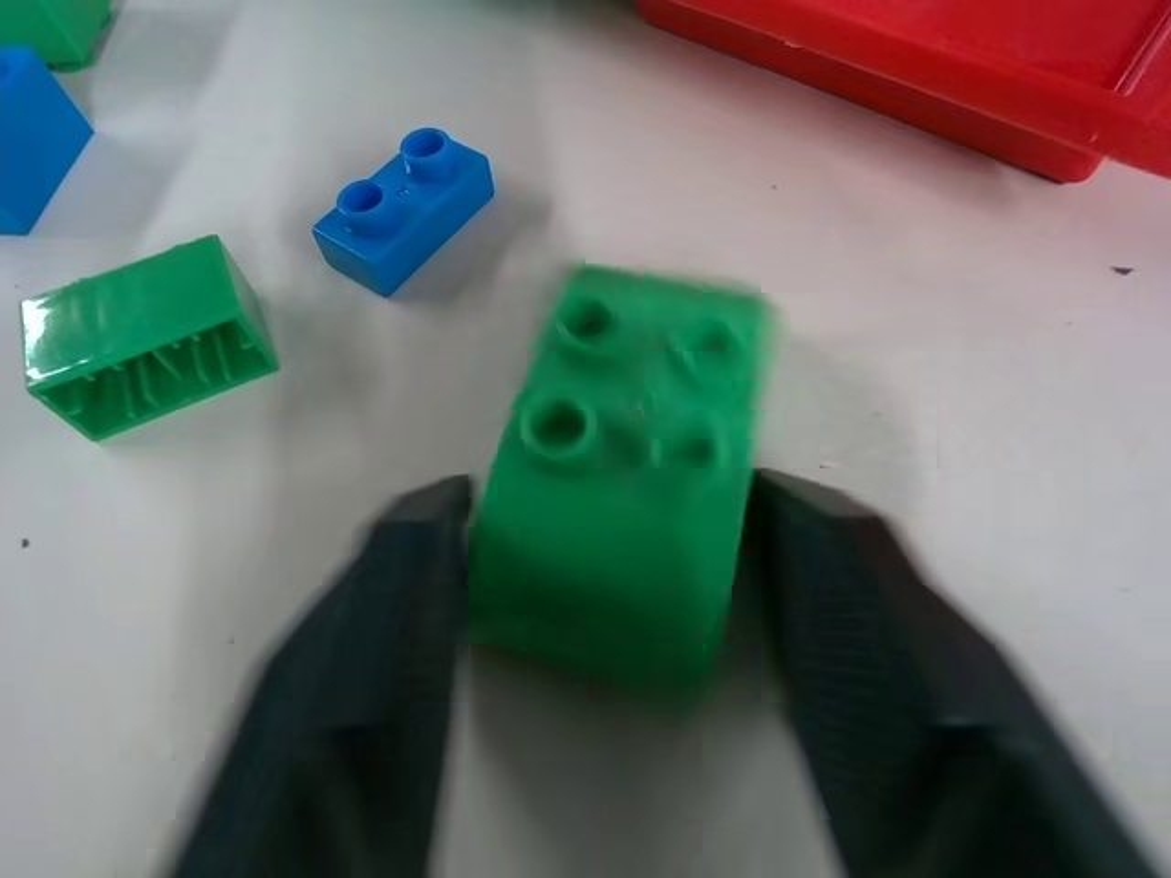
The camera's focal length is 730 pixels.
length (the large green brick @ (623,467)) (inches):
2
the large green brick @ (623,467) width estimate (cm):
3
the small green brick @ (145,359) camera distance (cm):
12
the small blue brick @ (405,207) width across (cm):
2
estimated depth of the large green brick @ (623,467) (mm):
90
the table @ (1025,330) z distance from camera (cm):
12
